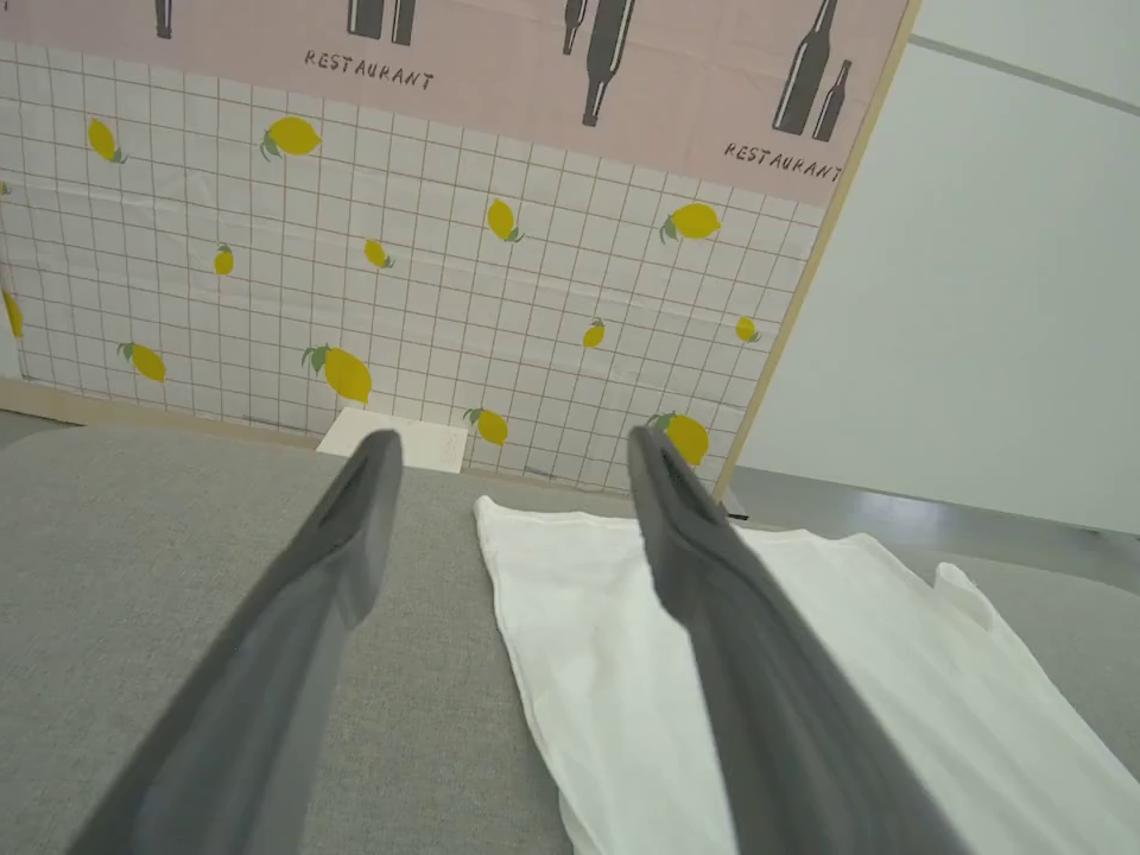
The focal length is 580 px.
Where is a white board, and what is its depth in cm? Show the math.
Position in the image: (1015, 375)
Edge pixels: (973, 504), (1106, 107)
Size in the image = √((1106 − 973)² + (504 − 107)²) = 419 px
True size ≈ 79.5 cm
Distance = focal length × true size / size in the image = 580 × 79.5 / 419 = 110.0 cm
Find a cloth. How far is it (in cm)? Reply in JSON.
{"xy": [1037, 793], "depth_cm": 30.0}
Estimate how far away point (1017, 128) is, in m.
0.93
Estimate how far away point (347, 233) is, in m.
0.90
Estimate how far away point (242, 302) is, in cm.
95.7
